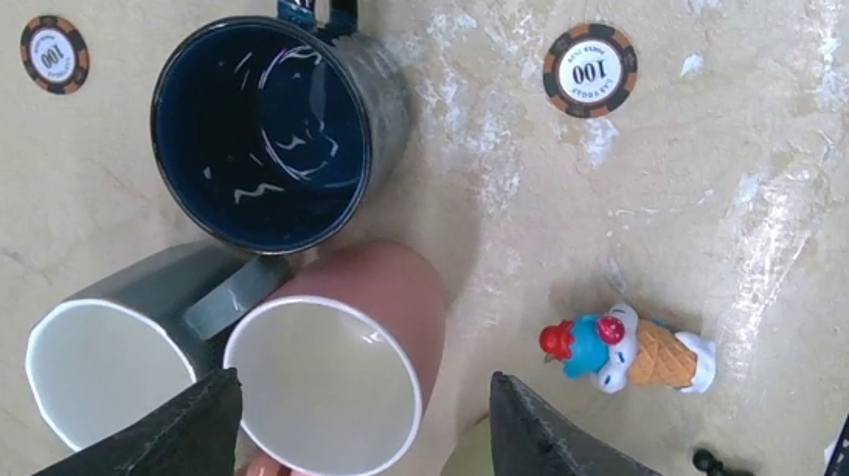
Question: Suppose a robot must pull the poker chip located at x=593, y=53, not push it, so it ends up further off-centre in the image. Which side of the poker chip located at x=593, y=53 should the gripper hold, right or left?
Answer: right

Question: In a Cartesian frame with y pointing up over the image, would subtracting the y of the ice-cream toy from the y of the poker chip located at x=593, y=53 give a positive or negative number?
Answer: positive

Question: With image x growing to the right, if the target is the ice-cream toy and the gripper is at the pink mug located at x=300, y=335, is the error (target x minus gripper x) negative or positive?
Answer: positive

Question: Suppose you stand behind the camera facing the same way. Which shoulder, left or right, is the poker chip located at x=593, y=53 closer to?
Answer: right

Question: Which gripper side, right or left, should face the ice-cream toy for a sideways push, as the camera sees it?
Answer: right

